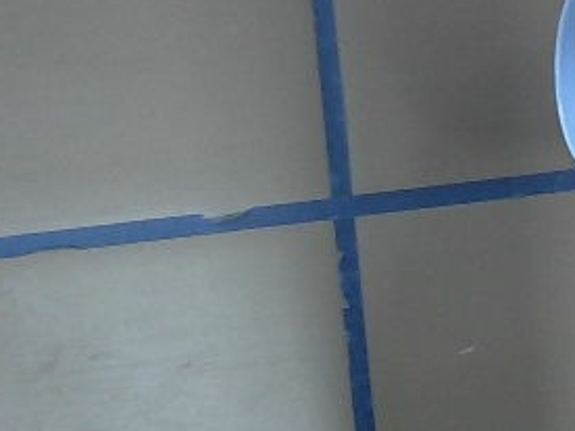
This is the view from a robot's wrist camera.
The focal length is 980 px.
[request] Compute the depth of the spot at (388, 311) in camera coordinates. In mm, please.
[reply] approx. 445 mm
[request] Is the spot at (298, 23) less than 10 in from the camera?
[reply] no
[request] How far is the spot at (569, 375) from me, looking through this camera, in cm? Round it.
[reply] approx. 44 cm
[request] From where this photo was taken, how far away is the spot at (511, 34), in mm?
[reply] approx. 432 mm
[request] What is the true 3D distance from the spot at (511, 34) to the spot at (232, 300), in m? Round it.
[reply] approx. 0.17 m
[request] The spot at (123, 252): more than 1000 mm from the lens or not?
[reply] no
